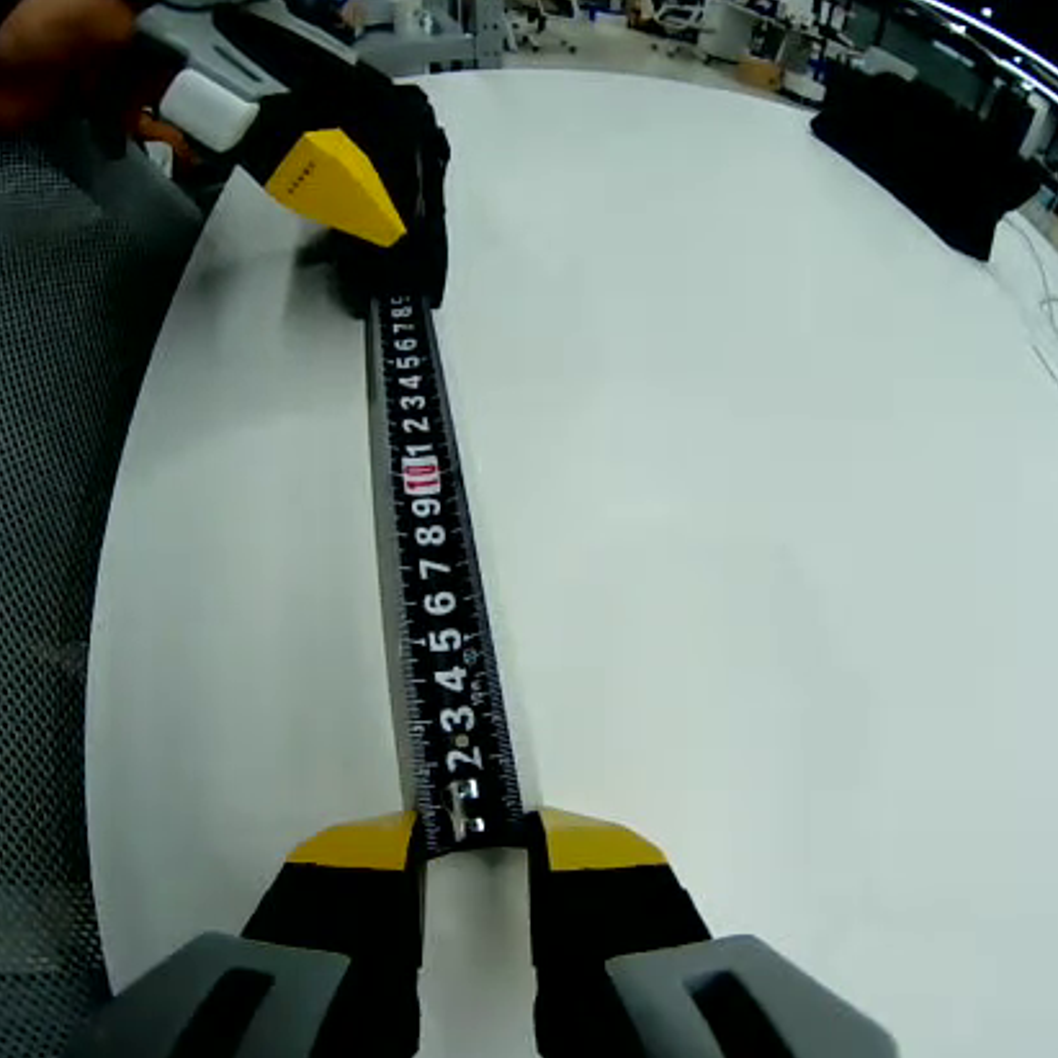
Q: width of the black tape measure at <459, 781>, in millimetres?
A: My estimate is 25 mm.
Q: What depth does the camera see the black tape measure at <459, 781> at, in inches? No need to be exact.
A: About 5 in.
